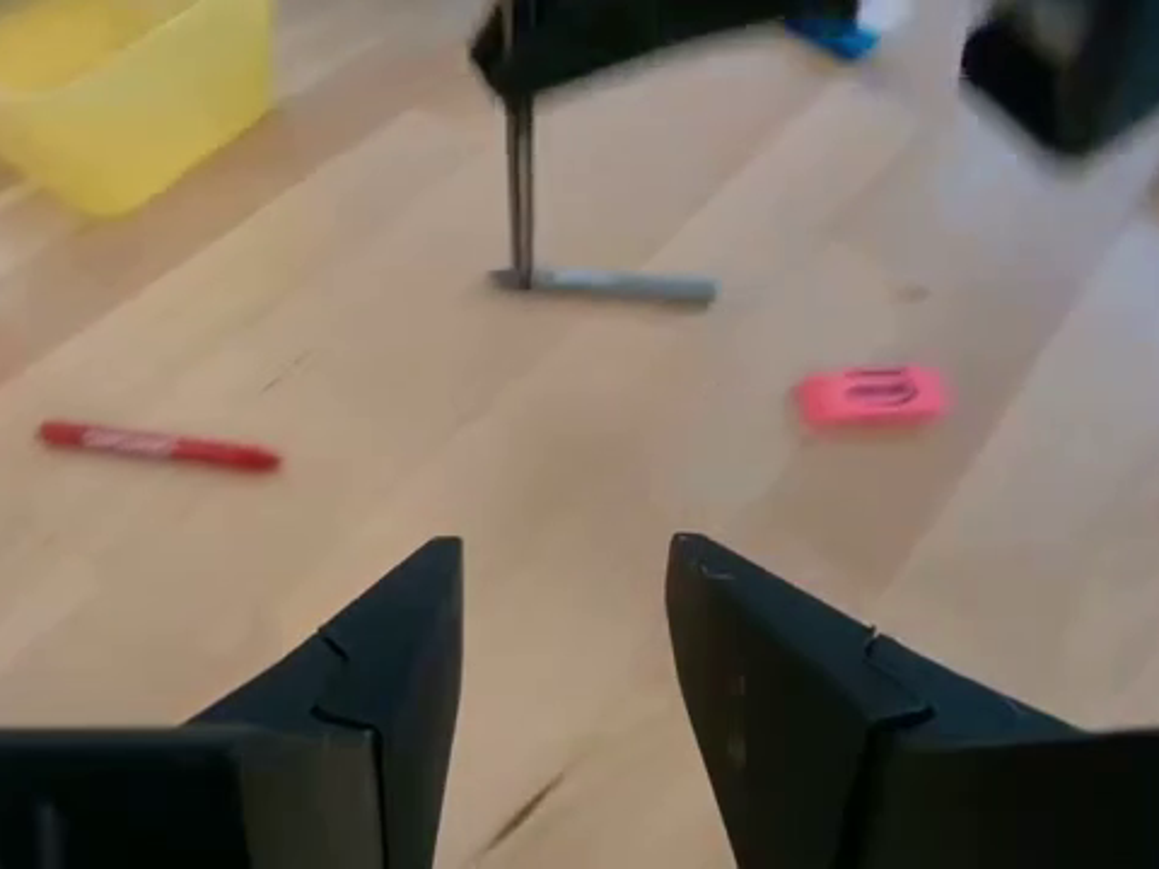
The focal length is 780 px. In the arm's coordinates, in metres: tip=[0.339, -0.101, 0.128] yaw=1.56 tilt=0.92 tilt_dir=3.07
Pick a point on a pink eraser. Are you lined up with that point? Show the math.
Pink eraser: at (868, 394)
Spot straight below the gripper: (482, 767)
Gap right in the picture ~ 0.141 m
Gap up in the picture ~ 0.128 m
Picture right, in the arm's axes = (cos(yaw), sin(yaw)) = (cos(1.56), sin(1.56)) = (0.011, 1.000)
Picture up, in the arm's axes = (-sin(yaw), cos(yaw)) = (-1.000, 0.011)
Move = gap right * picture right + gap up * picture up = 0.141 * (0.011, 1.000) + 0.128 * (-1.000, 0.011) = (-0.126, 0.142) m
New position = tip + move = (0.339, -0.101) + (-0.126, 0.142) = (0.213, 0.041) m
Distance to move = sqrt((-0.126)**2 + 0.142**2) = 0.190 m
Lined up (within 0.02 m)? 0.190 >= 0.02, so no
